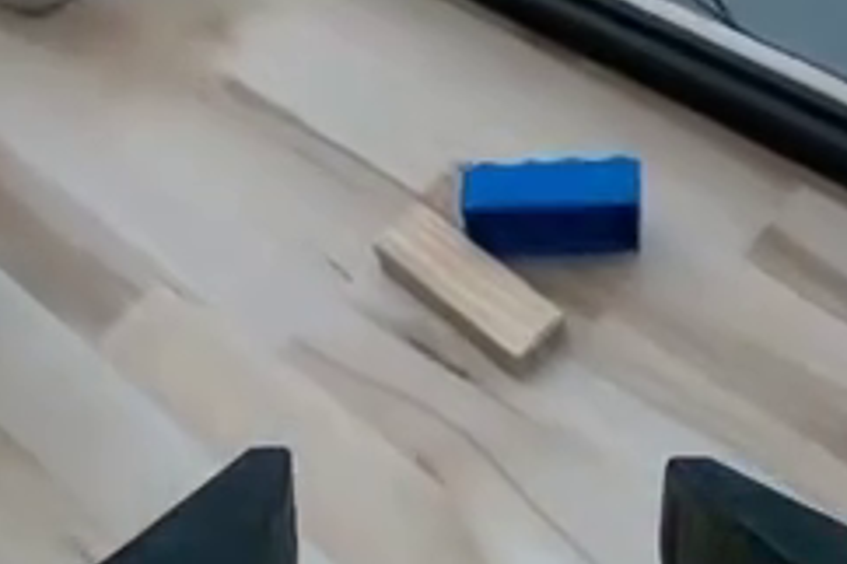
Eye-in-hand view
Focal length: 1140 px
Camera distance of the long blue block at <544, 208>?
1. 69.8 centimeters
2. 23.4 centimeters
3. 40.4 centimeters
3. 40.4 centimeters
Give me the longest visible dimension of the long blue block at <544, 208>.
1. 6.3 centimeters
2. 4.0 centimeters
1. 6.3 centimeters
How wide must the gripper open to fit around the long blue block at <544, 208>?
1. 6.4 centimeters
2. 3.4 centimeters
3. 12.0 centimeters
2. 3.4 centimeters
